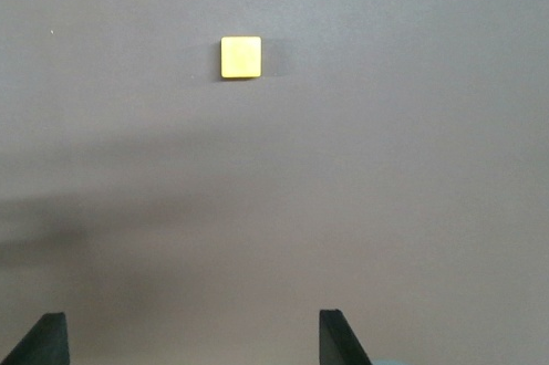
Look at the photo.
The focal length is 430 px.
the block lateral offset from jaws - right by 1.5 in
gripper advance to level with the block - 15.6 in
hand-cam up/down offset from the gripper axis to the block - up by 6.1 in
